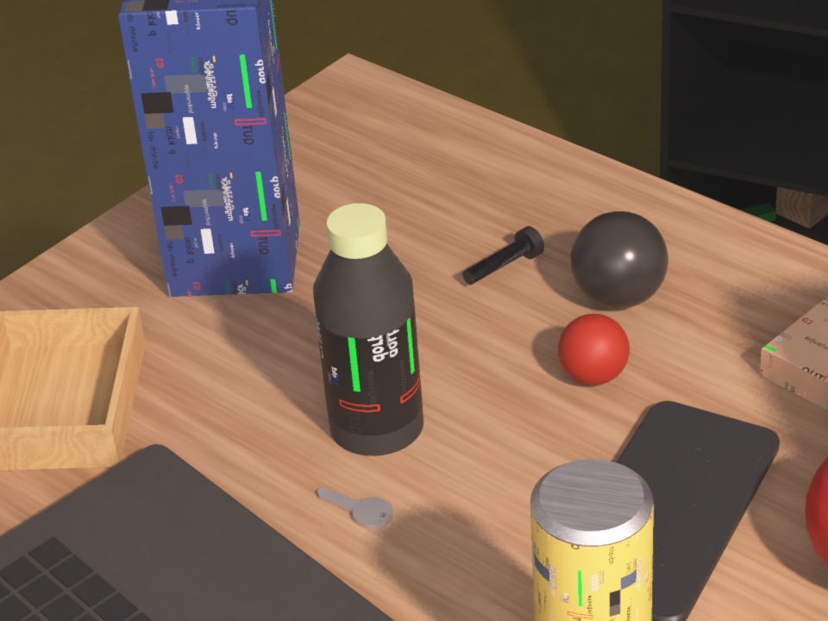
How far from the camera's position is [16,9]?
122.01 inches

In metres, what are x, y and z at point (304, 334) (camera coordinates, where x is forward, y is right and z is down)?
(1.172, -0.064, 0.014)

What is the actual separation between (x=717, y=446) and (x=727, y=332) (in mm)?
106

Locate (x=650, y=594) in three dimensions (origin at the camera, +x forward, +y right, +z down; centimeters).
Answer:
(88.8, 10.5, 12.6)

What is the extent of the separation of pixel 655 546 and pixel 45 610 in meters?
0.307

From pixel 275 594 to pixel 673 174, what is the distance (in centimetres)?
142.6

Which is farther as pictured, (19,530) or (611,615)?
(19,530)

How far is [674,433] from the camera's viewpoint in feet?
3.520

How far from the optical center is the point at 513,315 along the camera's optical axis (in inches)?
46.19

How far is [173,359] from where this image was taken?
1.161m

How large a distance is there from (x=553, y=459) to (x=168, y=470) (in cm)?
20.6

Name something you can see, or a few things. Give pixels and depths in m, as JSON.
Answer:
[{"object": "key", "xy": [362, 509], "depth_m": 1.049}]

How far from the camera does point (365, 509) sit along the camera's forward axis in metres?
1.049

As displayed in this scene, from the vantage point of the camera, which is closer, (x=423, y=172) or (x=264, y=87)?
(x=264, y=87)

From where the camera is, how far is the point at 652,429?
107.6 cm

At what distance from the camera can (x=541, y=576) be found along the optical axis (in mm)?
874

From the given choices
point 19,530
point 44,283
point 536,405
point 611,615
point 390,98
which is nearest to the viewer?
point 611,615

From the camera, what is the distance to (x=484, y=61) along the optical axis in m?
2.892
